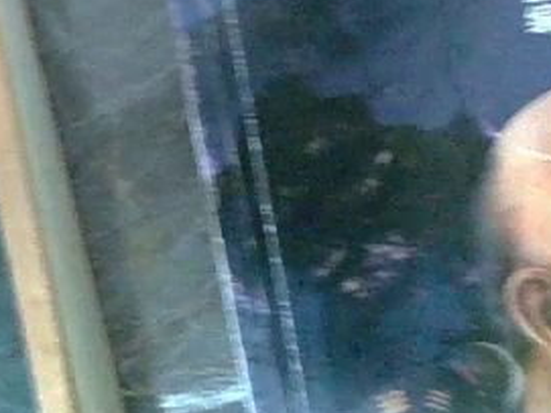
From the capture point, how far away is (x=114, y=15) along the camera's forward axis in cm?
13.8

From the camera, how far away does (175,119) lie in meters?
0.142

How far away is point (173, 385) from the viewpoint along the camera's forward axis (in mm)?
154

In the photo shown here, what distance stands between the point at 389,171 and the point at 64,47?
0.205 ft

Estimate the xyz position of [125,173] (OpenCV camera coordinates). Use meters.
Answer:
(-0.027, -0.006, 0.145)

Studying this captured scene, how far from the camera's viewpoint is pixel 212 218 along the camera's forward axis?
0.147m

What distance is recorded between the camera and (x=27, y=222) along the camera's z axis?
12.8 centimetres

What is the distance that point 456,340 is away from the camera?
0.421 ft

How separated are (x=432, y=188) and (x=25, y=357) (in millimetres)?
71

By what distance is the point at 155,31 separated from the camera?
0.455 ft

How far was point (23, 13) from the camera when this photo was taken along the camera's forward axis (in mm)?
136

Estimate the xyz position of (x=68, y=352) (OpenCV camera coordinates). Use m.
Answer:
(-0.034, 0.023, 0.133)

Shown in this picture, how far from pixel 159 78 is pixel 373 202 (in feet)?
0.148

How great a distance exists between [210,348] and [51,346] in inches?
1.25

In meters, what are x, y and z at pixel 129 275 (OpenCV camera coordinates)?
(-0.027, 0.012, 0.150)

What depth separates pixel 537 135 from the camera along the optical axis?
0.387 feet
